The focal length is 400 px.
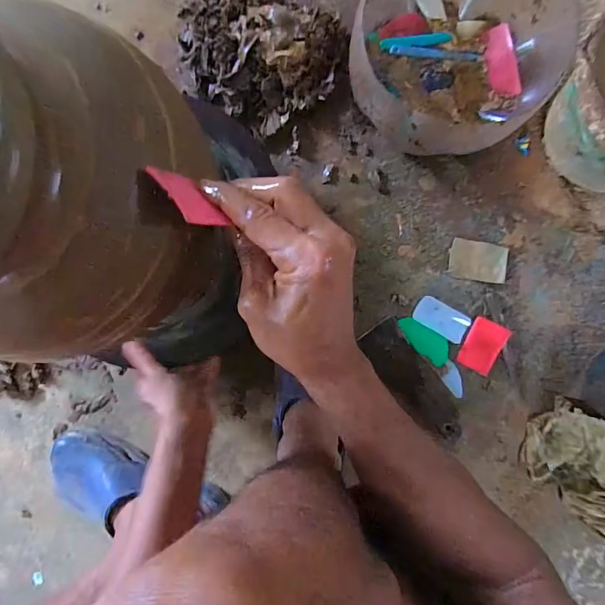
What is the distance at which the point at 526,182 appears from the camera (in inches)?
22.58

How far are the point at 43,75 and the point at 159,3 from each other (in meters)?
0.50

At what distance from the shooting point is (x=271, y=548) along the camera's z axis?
158 mm

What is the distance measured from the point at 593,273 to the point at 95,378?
728 millimetres

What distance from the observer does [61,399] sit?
0.58 metres

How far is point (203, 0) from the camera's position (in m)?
0.56

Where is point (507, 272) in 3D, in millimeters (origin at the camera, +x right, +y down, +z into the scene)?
(283, -43, 570)

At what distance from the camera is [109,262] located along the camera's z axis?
236mm

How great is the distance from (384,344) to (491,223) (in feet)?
0.75

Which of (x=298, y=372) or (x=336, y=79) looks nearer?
(x=298, y=372)

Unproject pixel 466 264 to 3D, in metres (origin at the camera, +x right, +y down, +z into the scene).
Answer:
(0.231, -0.054, 0.576)

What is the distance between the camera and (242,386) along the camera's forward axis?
1.925 ft

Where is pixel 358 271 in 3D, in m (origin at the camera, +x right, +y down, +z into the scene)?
(0.080, -0.045, 0.582)

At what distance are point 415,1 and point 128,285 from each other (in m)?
0.57

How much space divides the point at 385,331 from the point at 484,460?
225 mm

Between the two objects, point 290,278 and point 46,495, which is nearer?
point 290,278

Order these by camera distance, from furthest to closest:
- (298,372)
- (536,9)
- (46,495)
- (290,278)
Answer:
(46,495) > (536,9) > (298,372) > (290,278)

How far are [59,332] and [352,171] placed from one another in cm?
44.9

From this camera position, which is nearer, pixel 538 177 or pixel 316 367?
pixel 316 367

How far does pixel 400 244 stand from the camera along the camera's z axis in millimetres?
577

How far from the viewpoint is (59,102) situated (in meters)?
0.20

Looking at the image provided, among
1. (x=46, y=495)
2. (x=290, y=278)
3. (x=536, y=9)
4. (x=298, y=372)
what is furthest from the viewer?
(x=46, y=495)

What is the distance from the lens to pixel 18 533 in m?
0.59
